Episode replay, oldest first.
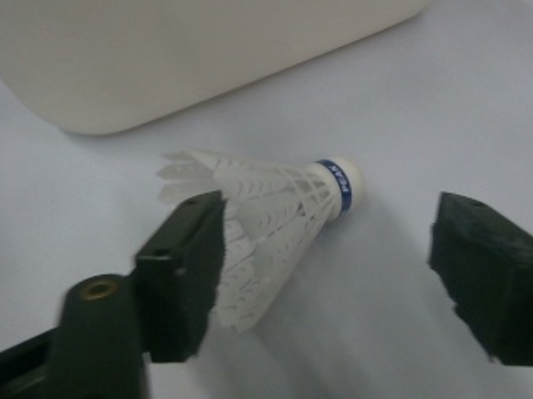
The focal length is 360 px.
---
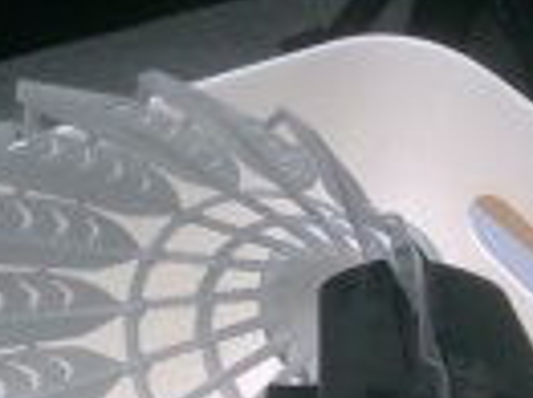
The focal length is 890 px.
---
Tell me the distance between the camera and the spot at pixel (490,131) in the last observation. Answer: Roughly 28.2 cm
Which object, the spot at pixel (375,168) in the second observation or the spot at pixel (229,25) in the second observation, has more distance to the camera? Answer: The spot at pixel (229,25) in the second observation
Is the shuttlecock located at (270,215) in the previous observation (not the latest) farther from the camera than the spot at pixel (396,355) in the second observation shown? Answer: Yes
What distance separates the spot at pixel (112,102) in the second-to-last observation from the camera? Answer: Roughly 14.8 cm
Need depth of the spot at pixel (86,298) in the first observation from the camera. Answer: Roughly 6.5 cm
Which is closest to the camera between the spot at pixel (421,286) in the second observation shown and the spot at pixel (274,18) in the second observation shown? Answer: The spot at pixel (421,286) in the second observation shown
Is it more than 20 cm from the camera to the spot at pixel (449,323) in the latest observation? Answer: No
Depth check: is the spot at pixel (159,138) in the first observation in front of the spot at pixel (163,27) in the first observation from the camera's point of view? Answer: No
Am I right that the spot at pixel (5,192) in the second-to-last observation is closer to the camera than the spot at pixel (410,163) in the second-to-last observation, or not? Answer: Yes
